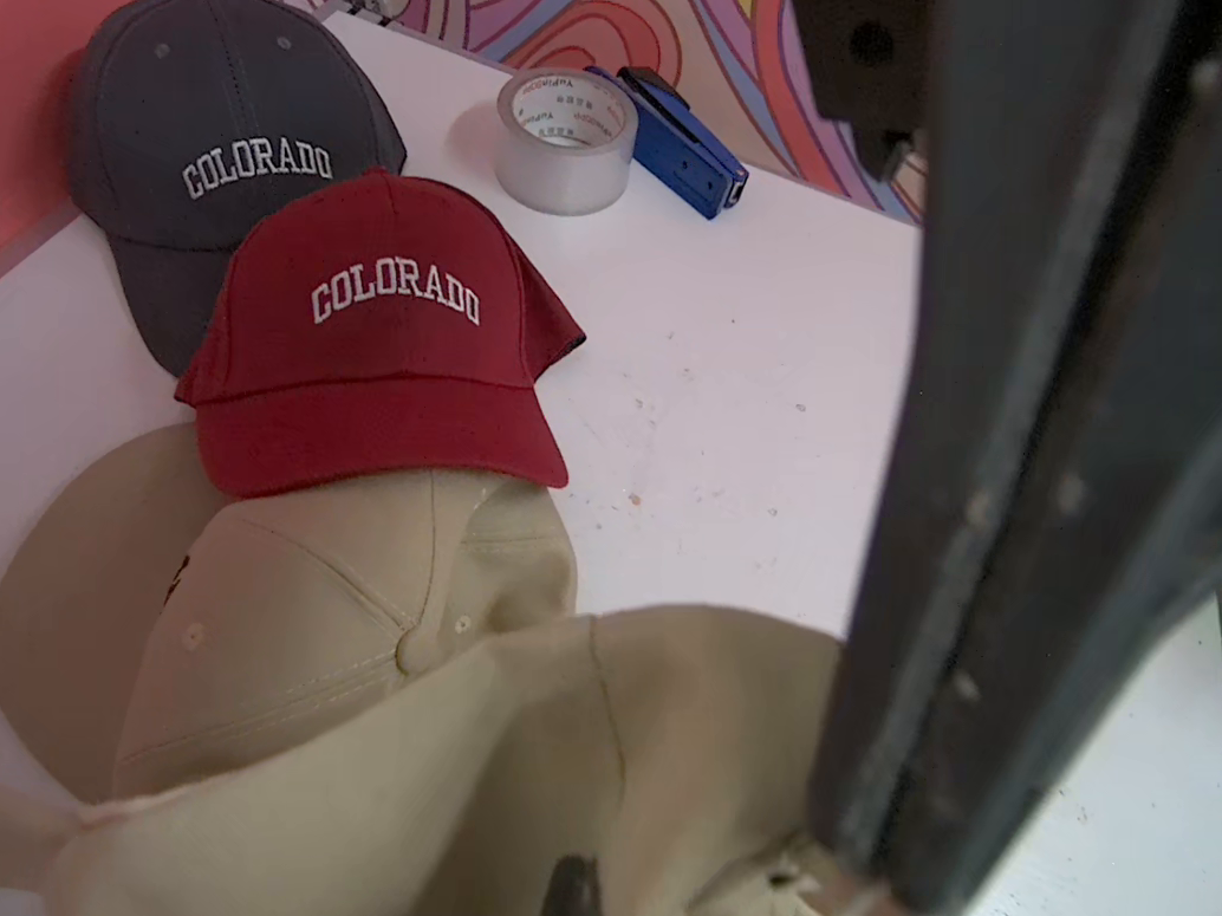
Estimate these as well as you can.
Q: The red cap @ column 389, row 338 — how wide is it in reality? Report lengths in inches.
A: Best guess: 7.7 in.
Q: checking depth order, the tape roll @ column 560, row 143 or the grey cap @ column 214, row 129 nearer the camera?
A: The grey cap sits closer.
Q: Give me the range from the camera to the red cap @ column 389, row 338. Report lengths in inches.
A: It's about 14.2 in away.
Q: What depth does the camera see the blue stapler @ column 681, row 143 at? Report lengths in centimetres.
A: It's roughly 57.2 cm from the lens.
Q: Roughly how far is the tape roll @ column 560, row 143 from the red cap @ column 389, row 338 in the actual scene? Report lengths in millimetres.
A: I'd say 272 mm.
